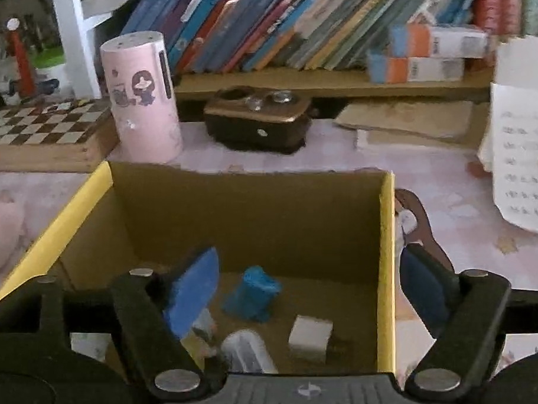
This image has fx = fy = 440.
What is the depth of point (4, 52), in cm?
78.0
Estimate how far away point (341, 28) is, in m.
0.678
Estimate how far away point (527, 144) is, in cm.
46.5
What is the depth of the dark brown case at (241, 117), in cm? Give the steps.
True size ≈ 14.2 cm
Endpoints: (204, 114), (310, 125)
Apparent size = √((310 - 204)² + (125 - 114)²) = 107 px
Distance from the camera = focal length × true size / apparent size = 440 × 14.2 / 107 = 58.4 cm
